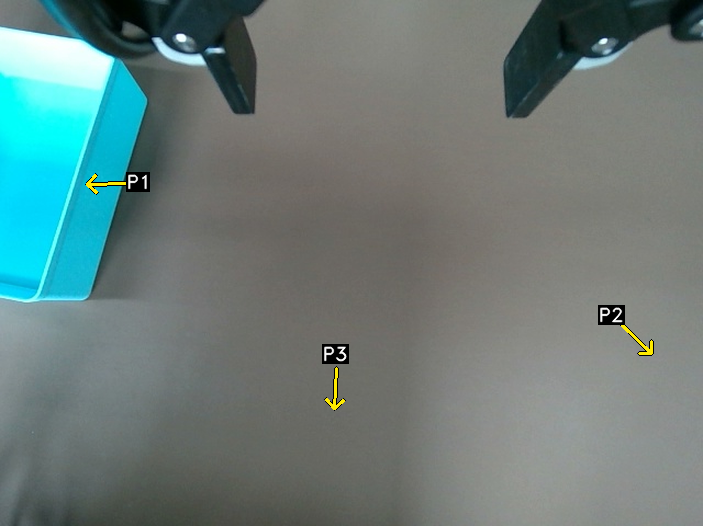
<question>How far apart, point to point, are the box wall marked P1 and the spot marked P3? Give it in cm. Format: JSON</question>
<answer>{"answer_cm": 40.3}</answer>
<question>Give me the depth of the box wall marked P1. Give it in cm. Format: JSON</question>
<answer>{"answer_cm": 50.3}</answer>
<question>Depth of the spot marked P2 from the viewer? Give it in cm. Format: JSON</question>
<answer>{"answer_cm": 52.2}</answer>
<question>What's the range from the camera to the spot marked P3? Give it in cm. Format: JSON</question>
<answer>{"answer_cm": 52.2}</answer>
